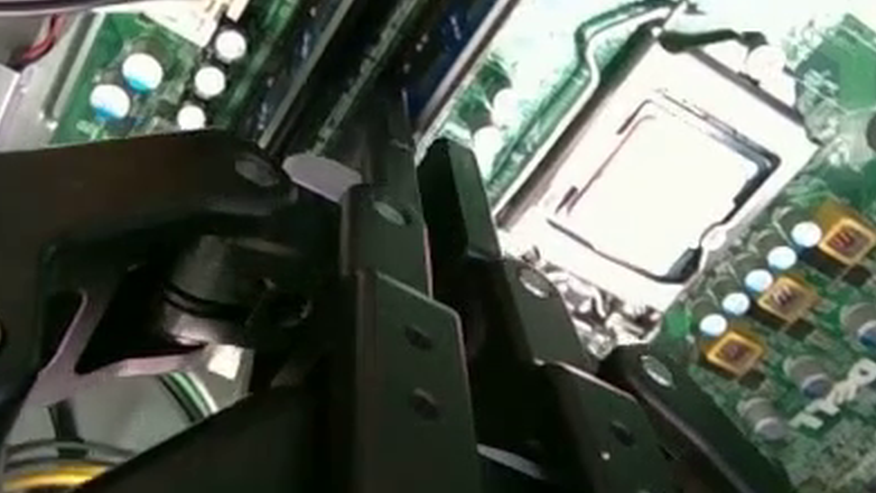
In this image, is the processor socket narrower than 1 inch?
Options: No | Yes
No
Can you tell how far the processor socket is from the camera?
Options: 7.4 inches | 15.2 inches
7.4 inches
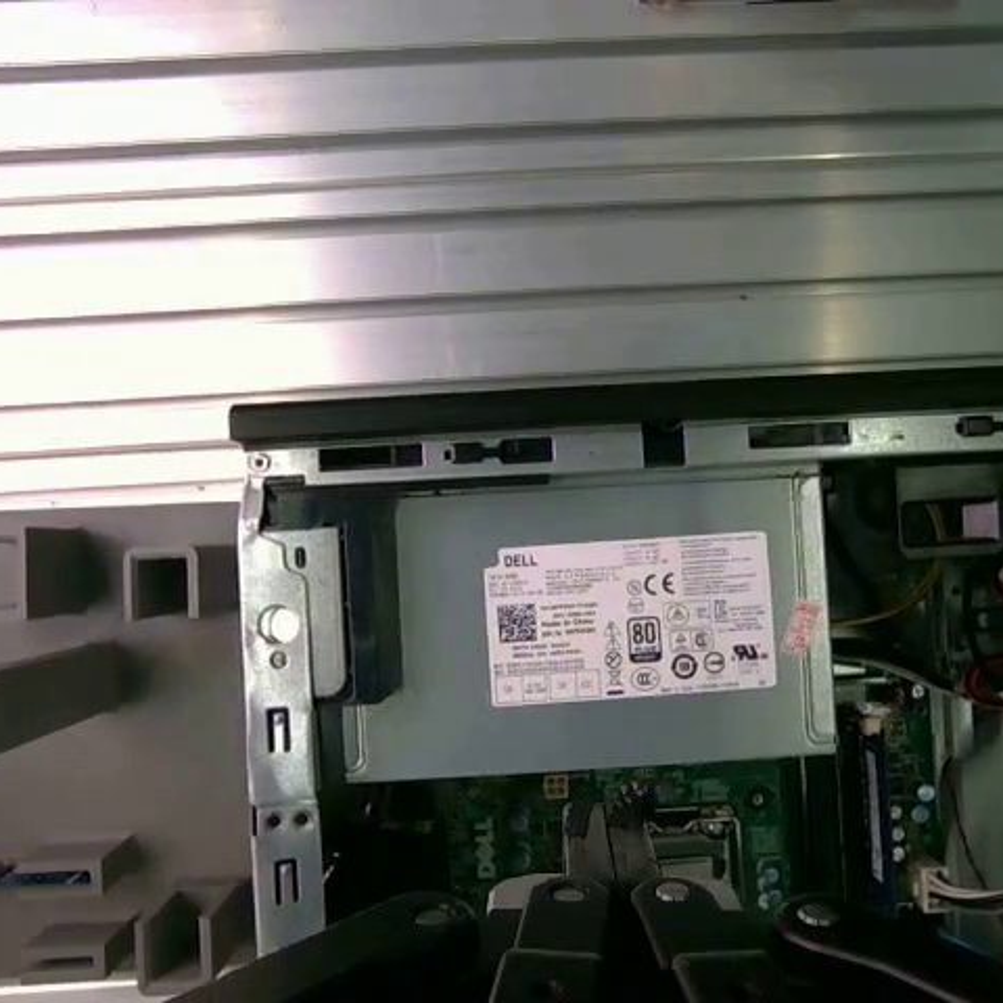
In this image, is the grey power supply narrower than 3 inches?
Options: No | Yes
No
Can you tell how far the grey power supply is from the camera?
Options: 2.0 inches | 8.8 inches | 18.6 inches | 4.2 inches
8.8 inches
